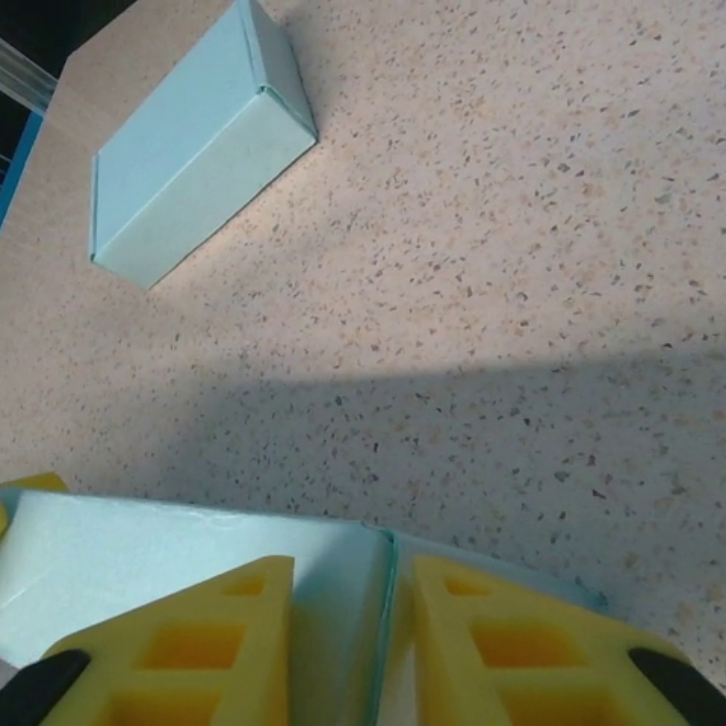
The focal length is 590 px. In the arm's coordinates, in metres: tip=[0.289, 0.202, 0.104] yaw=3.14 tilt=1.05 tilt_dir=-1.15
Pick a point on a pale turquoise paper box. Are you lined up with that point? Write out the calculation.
Pale turquoise paper box: pixel (226, 121)
Where the gripper would land if lowered vertically: (355, 589)
Offset right in the picture ~ -0.118 m
Offset up in the picture ~ 0.237 m
Picture right, in the arm's axes = (cos(yaw), sin(yaw)) = (cos(3.14), sin(3.14)) = (-1.000, 0.002)
Picture up, in the arm's axes = (-sin(yaw), cos(yaw)) = (-0.002, -1.000)
Move = offset right * picture right + offset up * picture up = -0.118 * (-1.000, 0.002) + 0.237 * (-0.002, -1.000) = (0.118, -0.237) m
New position = tip + move = (0.289, 0.202) + (0.118, -0.237) = (0.407, -0.035) m
Distance to move = sqrt(0.118**2 + (-0.237)**2) = 0.265 m
Lined up (within 0.02 m)? 0.265 >= 0.02, so no
